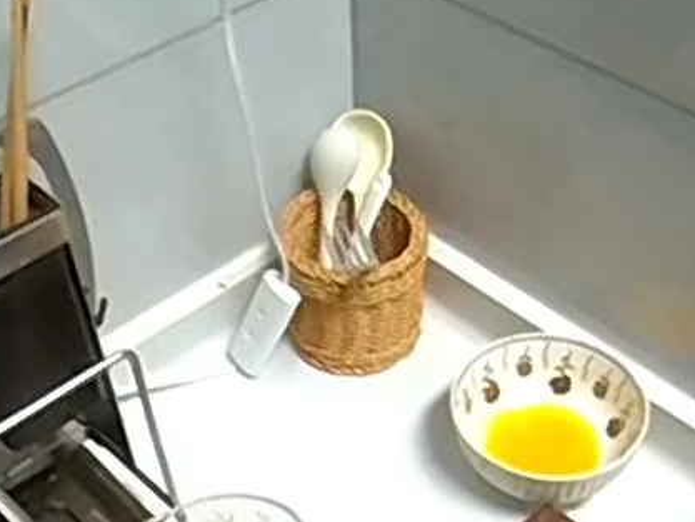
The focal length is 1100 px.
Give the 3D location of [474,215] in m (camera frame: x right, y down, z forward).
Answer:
(0.093, -0.032, 0.822)

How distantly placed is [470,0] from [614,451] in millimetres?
282

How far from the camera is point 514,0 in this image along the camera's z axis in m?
0.617

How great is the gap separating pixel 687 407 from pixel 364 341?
0.682ft

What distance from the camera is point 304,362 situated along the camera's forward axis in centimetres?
77.6

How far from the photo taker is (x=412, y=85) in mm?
777

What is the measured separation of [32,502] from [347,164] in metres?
0.303

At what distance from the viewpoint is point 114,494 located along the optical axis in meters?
0.660

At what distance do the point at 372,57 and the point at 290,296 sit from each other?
181mm

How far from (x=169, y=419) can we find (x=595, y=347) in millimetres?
286

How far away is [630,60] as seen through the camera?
577 mm

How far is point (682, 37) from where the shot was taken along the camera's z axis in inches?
21.15

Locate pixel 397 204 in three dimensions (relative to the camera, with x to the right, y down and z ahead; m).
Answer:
(0.033, -0.037, 0.752)

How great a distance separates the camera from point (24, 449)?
2.242ft

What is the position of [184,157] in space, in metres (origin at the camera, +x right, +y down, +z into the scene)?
(-0.110, -0.068, 0.743)

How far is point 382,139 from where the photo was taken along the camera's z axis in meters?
0.746

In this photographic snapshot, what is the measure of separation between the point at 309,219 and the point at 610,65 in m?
0.243

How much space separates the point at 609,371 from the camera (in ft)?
2.234
